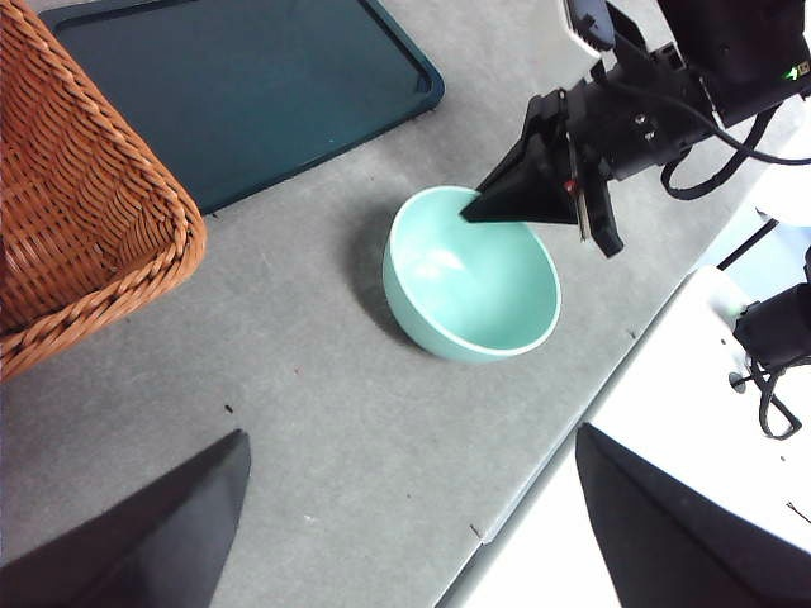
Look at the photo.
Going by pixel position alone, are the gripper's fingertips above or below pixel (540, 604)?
Above
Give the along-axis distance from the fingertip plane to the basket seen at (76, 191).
7.9 inches
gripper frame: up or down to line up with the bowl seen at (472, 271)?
Down
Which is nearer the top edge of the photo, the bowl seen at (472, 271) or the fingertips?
The bowl seen at (472, 271)
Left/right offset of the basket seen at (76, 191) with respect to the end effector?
Left by 7.0 inches
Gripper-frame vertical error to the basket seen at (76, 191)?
Up by 0.8 inches
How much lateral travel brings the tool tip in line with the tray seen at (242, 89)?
Left by 4.8 inches
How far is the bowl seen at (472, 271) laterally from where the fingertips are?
Right by 1.6 inches
